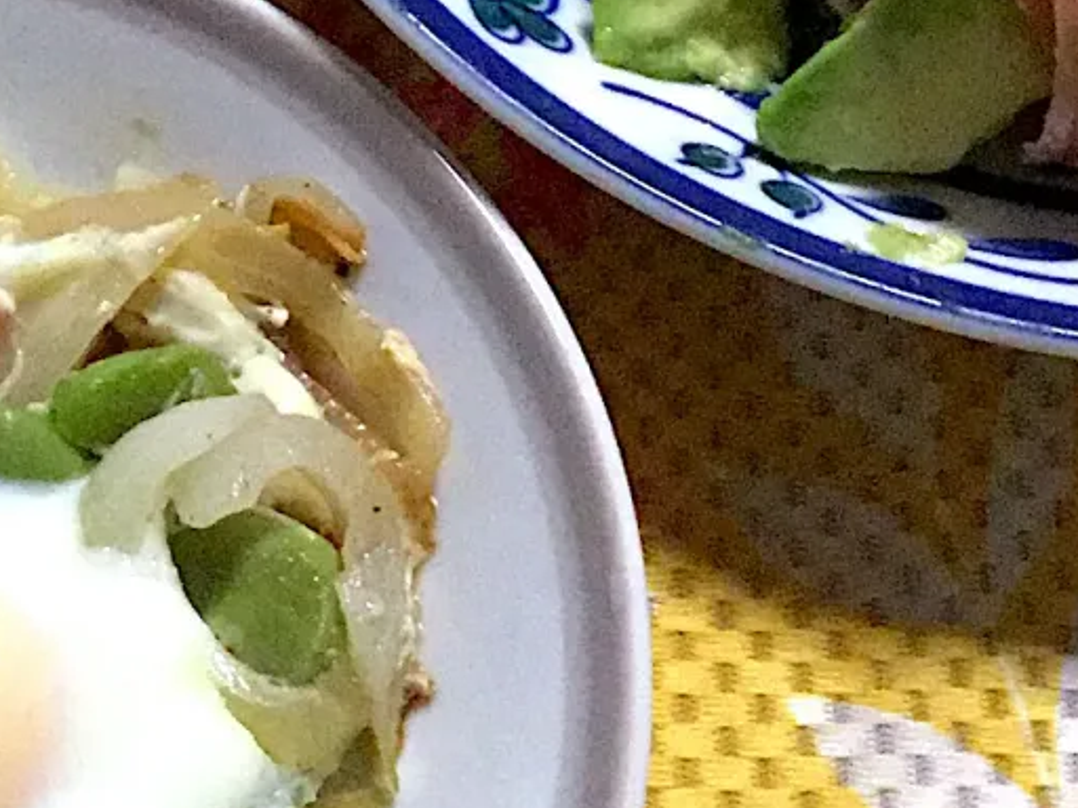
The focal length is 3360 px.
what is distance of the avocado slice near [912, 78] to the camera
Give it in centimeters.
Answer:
about 35.8 cm
